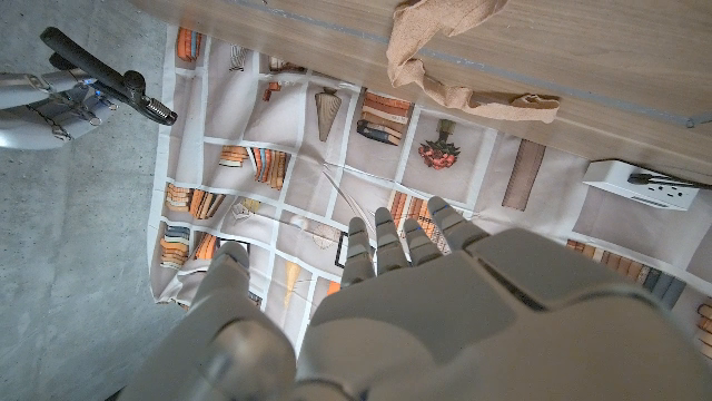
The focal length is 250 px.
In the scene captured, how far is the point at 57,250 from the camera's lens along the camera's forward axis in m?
0.80

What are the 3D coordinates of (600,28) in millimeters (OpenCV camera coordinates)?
(223, -146, 221)

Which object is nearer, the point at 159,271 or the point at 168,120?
the point at 168,120

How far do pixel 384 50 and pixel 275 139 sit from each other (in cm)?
44.9

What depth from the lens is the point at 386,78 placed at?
53.7 cm

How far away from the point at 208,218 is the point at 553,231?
1.01 m

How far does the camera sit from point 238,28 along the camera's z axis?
1.946 feet

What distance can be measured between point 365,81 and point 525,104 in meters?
0.36

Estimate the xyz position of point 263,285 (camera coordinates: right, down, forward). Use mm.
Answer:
(-288, 239, 812)

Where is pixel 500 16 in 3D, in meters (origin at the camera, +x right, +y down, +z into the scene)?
(0.152, -0.177, 0.252)

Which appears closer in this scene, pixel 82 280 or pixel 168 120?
pixel 168 120

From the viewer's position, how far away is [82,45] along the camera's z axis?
68.9cm

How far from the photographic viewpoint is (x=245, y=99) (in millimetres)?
781

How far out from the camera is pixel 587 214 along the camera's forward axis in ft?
1.81

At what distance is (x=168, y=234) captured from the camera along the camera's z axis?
3.034 ft

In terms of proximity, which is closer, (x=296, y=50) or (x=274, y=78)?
(x=296, y=50)

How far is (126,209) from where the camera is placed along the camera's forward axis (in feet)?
3.10

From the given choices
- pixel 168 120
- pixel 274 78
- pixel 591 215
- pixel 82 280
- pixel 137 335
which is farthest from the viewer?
pixel 137 335

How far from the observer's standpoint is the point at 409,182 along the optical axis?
0.65 m

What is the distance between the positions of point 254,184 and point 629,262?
95.6cm

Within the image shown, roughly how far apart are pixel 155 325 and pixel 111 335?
0.21 meters

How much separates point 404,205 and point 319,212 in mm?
243

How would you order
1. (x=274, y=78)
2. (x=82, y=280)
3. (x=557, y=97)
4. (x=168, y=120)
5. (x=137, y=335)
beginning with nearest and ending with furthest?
(x=557, y=97), (x=168, y=120), (x=274, y=78), (x=82, y=280), (x=137, y=335)
